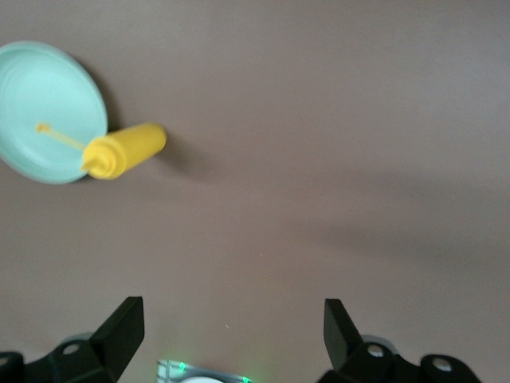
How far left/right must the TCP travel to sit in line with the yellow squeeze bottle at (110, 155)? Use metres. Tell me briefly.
Approximately 0.143 m left.
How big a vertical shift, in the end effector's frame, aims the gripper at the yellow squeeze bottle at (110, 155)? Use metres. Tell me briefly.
Around 0.081 m up, I think.
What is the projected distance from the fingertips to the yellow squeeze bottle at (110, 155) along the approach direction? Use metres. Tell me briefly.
Approx. 0.173 m.
